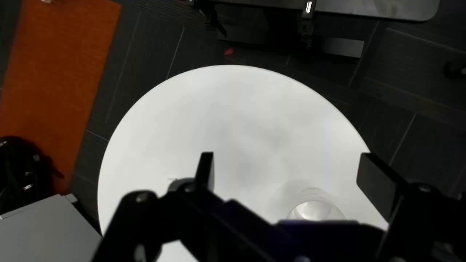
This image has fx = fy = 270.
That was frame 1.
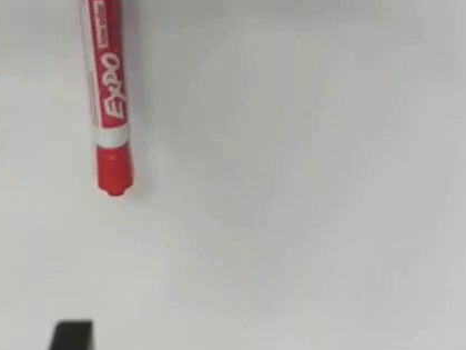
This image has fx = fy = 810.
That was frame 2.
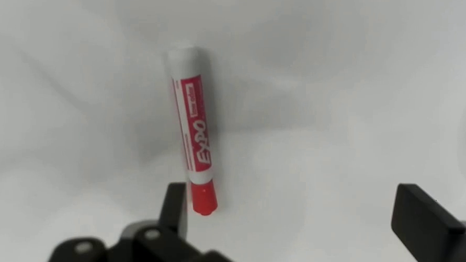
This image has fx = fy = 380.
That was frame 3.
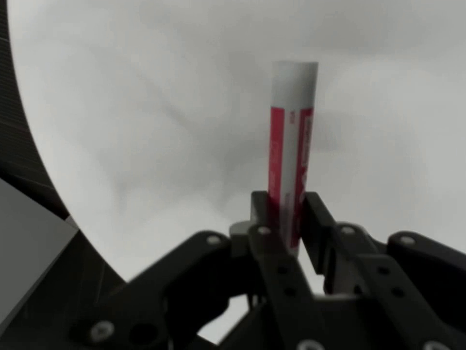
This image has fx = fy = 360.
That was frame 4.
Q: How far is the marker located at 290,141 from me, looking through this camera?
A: 146 millimeters
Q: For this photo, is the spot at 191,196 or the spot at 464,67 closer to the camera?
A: the spot at 464,67
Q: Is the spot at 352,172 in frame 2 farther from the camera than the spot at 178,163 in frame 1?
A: nope
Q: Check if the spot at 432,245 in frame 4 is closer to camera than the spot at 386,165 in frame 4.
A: yep
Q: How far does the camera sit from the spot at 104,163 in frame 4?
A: 321 millimeters
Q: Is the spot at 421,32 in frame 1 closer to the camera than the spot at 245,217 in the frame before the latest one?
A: nope
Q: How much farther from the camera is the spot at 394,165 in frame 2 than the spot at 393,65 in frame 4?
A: 169 millimeters
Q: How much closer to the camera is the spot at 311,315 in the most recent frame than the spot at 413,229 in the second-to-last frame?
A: 66 millimeters
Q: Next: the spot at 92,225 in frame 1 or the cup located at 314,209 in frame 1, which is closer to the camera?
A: the cup located at 314,209 in frame 1
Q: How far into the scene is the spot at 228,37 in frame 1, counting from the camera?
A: 1173 millimeters
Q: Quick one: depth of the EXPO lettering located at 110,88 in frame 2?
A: 390 millimeters
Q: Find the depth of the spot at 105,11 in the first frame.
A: 1302 millimeters
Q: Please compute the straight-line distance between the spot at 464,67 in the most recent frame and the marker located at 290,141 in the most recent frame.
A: 187 millimeters
